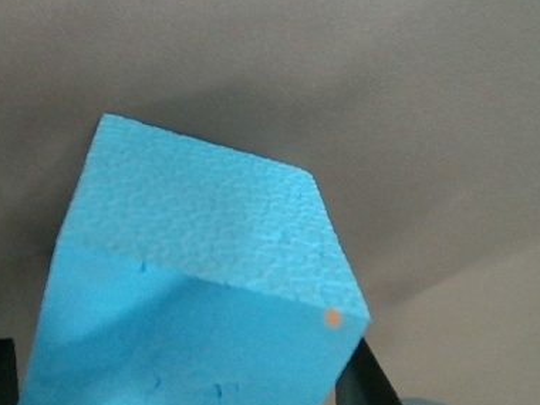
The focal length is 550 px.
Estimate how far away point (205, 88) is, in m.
0.141
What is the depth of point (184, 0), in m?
0.132
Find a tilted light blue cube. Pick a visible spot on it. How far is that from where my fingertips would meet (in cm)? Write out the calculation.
Where the fingertips would meet: pixel (177, 344), depth ≈ 16.4 cm
Tilted light blue cube: pixel (184, 355), depth ≈ 10.0 cm
Ahead = object depth - fingertip depth = 10.0 - 16.4 = -6.4 cm
Right of the fingertips ≈ 0.5 cm
Down from the fingertips ≈ -2.1 cm
Distance = √(ahead² + right² + down²) = √((-6.4)² + 0.5² + (-2.1)²) = 6.8 cm
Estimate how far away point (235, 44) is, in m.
0.137
